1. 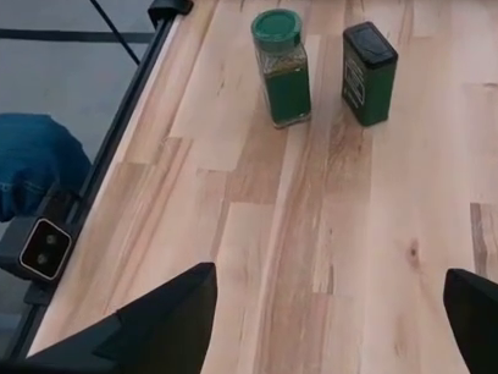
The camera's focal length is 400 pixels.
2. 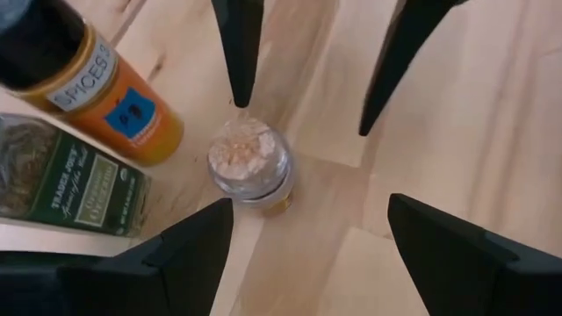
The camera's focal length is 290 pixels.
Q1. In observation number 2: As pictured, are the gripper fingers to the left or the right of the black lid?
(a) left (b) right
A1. (b)

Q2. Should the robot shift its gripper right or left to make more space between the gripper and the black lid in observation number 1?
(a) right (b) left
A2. (b)

